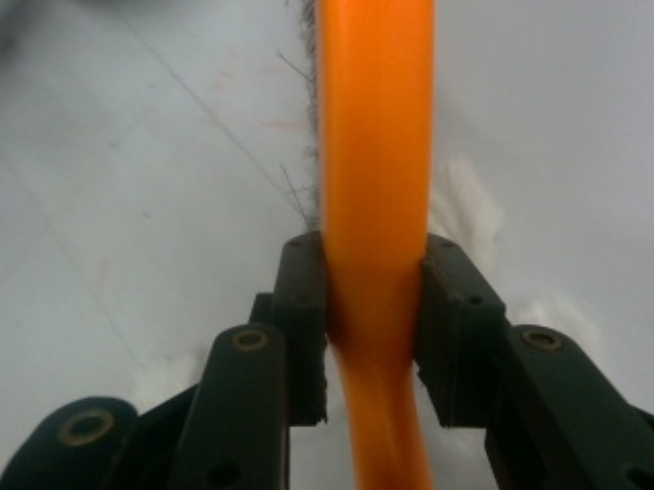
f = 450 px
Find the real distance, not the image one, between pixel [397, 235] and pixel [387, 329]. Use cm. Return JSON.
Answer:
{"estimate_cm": 2}
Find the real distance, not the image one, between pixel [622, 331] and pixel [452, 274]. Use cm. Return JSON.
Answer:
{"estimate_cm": 8}
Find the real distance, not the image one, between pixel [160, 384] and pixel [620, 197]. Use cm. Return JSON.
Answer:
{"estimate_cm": 17}
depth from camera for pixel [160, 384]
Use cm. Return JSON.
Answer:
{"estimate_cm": 18}
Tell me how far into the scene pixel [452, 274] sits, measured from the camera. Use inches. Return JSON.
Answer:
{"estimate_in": 3}
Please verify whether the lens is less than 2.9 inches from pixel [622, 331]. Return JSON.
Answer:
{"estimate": false}
